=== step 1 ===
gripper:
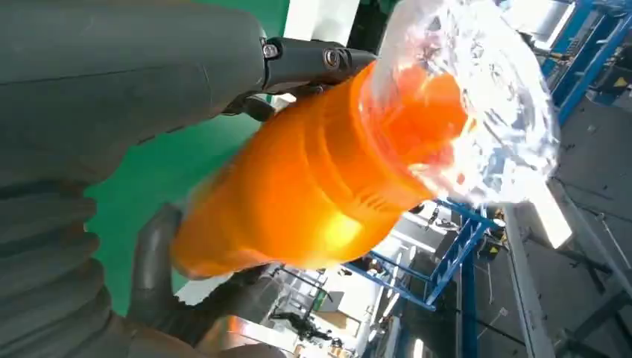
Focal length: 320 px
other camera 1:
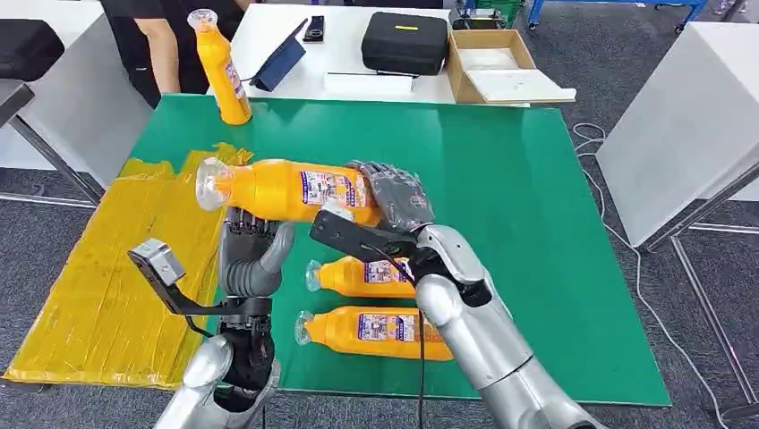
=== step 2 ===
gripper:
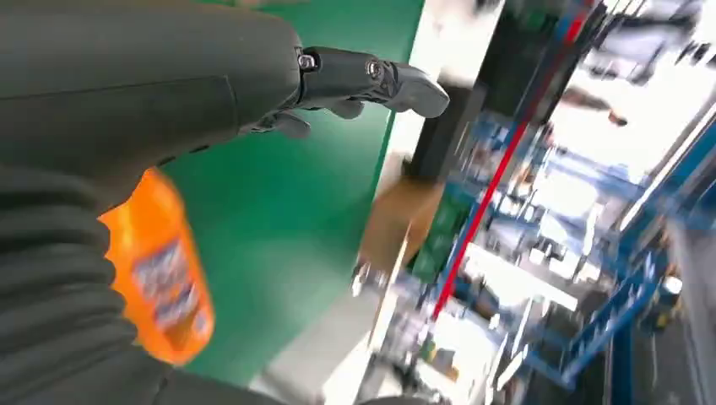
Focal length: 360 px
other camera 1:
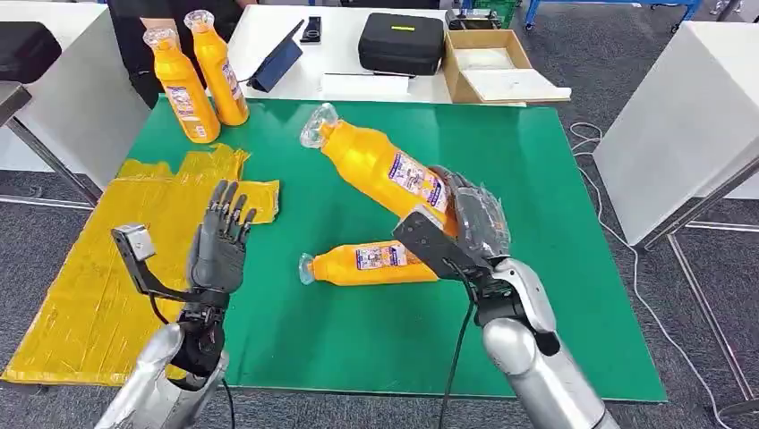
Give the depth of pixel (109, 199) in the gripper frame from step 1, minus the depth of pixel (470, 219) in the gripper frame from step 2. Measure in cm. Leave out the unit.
-201.9
